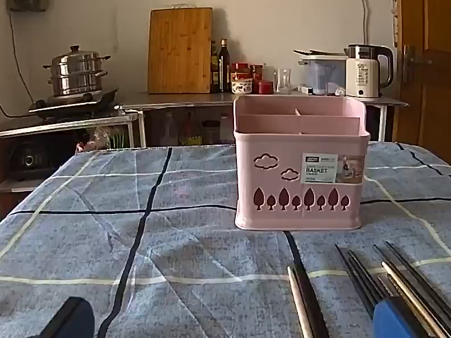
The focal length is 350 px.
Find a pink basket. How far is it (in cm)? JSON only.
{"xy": [301, 148], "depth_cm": 35.9}
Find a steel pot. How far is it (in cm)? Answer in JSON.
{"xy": [79, 71], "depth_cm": 132.6}
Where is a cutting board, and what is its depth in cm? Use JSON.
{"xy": [180, 32], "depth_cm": 155.6}
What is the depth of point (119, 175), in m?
0.568
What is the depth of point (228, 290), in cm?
29.0
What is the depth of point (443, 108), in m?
1.460
